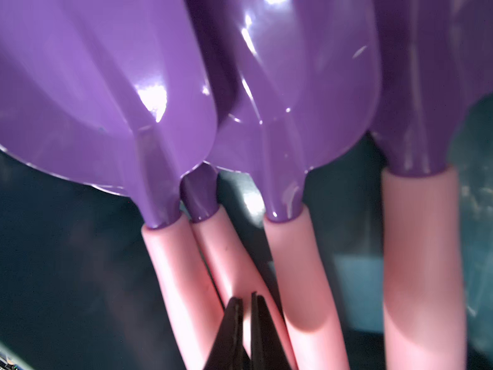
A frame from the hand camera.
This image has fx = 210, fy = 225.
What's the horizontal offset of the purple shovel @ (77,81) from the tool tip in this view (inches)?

1.9 left

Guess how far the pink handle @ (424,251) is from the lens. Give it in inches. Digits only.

2.3

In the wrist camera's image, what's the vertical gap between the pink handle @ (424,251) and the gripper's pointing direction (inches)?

1.8 up

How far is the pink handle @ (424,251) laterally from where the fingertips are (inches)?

2.0 right

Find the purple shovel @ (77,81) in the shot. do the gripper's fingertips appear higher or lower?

lower

